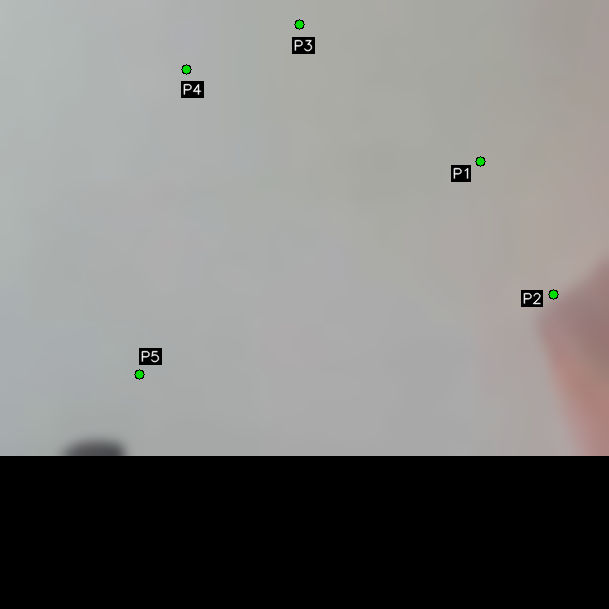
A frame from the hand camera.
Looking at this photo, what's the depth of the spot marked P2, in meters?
The depth is 0.197 meters.
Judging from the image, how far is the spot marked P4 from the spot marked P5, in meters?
That's roughly 0.045 meters.
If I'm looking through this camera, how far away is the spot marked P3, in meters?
That's 0.187 meters.
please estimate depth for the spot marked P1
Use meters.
Approximately 0.192 meters.
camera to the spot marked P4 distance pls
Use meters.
Looks like 0.190 meters.
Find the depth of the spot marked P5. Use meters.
Approximately 0.207 meters.
